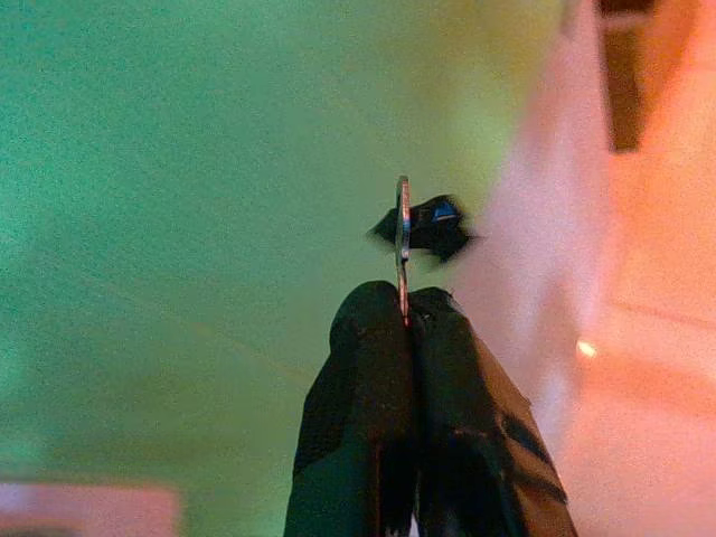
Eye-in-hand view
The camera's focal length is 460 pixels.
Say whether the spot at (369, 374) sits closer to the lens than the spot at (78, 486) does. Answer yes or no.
yes
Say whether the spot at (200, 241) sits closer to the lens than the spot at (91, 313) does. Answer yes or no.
no
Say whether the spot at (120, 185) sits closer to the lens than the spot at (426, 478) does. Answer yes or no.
no
